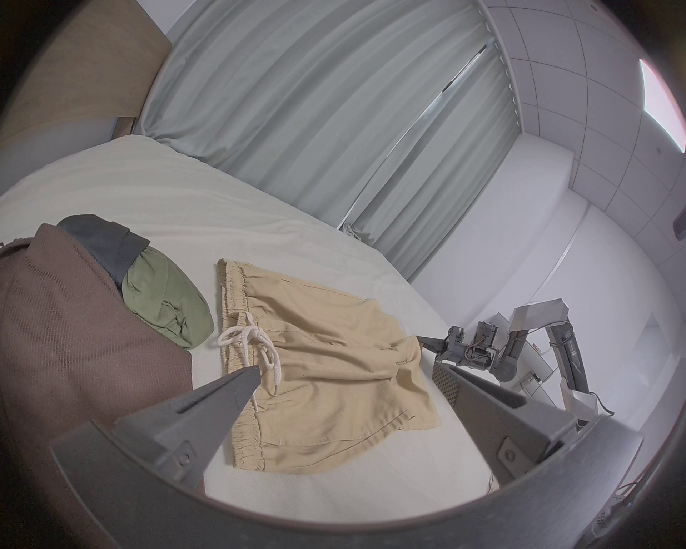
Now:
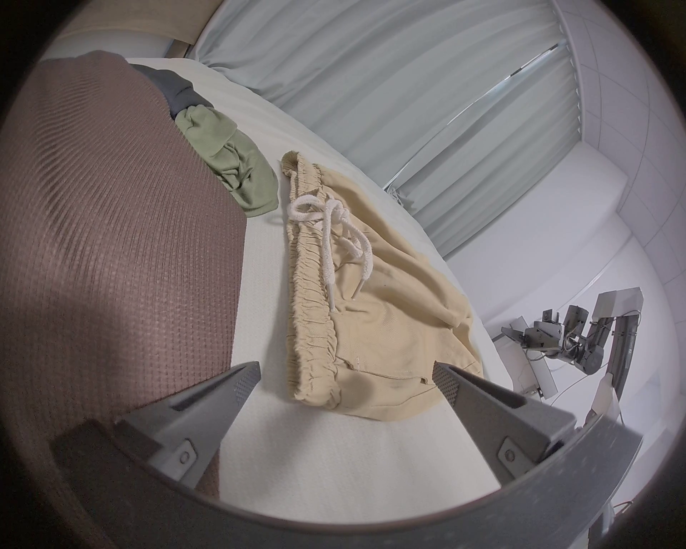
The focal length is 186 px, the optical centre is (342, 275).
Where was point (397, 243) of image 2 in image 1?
[318, 329]
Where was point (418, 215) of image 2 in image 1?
[377, 244]
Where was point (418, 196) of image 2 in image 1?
[373, 228]
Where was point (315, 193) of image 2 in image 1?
[237, 317]
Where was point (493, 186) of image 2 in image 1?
[443, 200]
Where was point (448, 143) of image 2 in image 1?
[391, 173]
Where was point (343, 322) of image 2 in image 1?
[265, 417]
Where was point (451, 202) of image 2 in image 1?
[405, 225]
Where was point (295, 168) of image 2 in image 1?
[225, 282]
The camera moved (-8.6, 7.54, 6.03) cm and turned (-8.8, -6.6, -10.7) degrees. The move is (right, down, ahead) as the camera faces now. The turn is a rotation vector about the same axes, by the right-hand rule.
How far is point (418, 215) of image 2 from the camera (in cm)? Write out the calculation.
Same point in image 1: (377, 244)
Lens distortion: small
Without the rotation = (377, 244) rotated by (8.8, 6.6, 10.7) degrees = (410, 222)
Shift in x = 410 − 418 = -8 px, too small to triangulate
Depth ≈ 155.7 cm
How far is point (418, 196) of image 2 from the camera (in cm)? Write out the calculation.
Same point in image 1: (373, 228)
Lens distortion: too large to triangulate
Depth ≈ 135.3 cm
